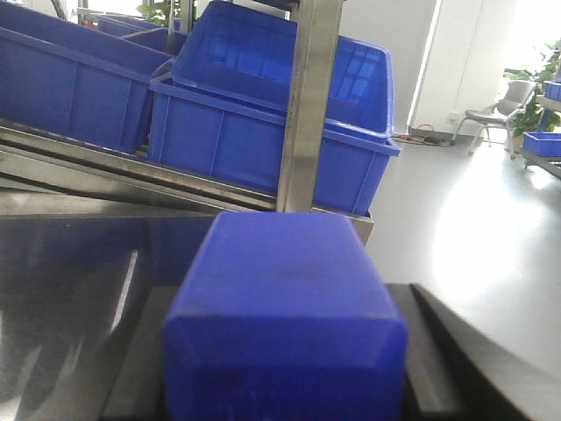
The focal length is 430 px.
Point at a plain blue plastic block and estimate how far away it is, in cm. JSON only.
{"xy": [285, 329], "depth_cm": 7.1}
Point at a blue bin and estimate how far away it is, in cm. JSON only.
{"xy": [74, 81], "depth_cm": 83.1}
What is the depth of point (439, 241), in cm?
249.9
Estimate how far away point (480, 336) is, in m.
0.086
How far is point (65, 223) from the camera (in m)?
0.684
